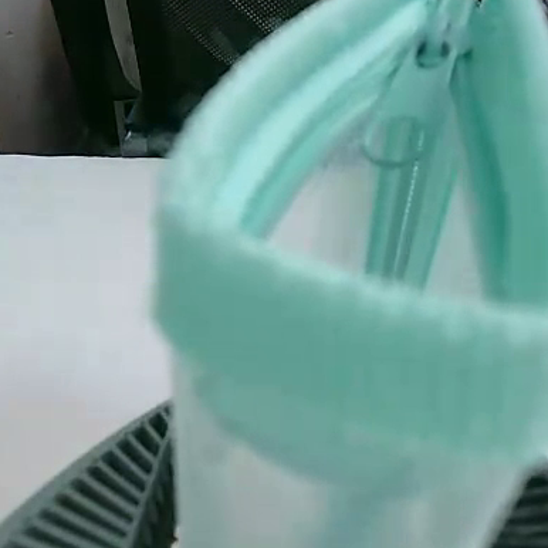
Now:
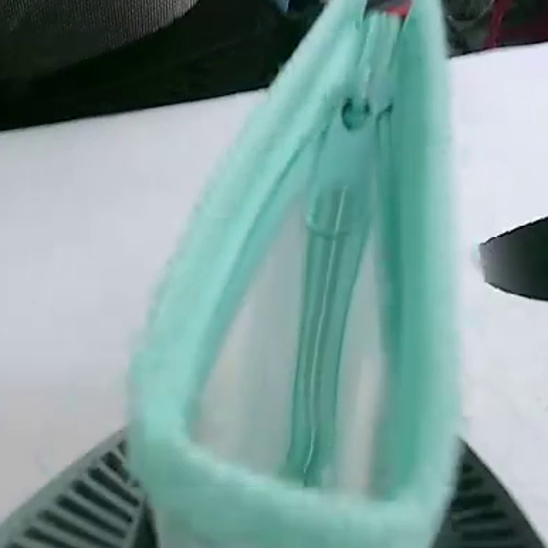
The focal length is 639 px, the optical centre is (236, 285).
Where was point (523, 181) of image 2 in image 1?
out of view
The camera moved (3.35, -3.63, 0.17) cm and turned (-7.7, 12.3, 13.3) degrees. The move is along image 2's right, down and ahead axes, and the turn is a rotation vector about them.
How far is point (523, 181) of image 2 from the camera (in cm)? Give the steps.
Match in image 1: out of view, so can't triangulate
Depth ≈ 41.7 cm
